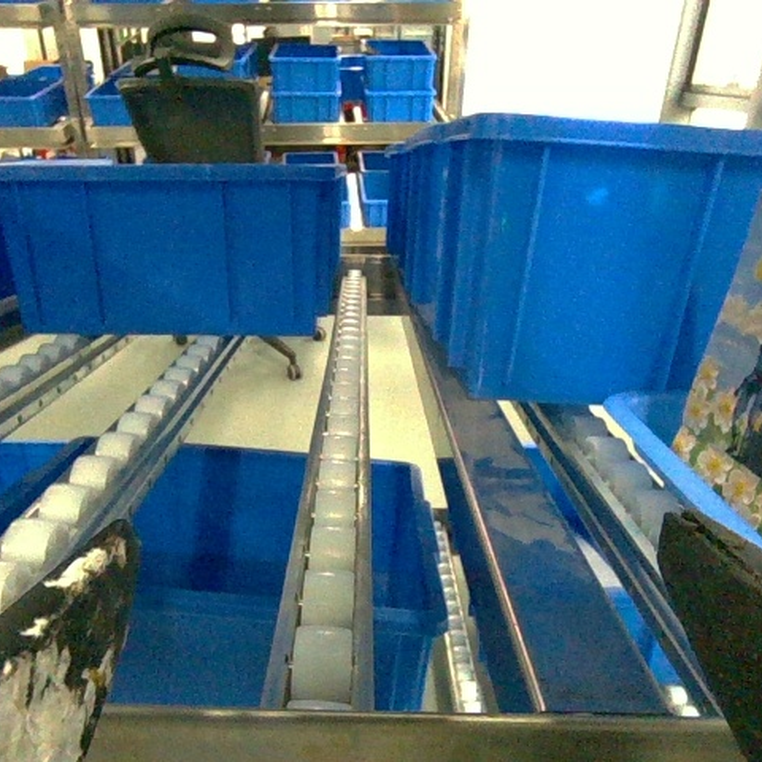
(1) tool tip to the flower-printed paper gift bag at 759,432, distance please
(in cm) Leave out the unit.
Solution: 25.7
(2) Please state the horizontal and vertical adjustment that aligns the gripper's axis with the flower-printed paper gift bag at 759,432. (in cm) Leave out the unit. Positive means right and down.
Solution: (17.7, 9.1)
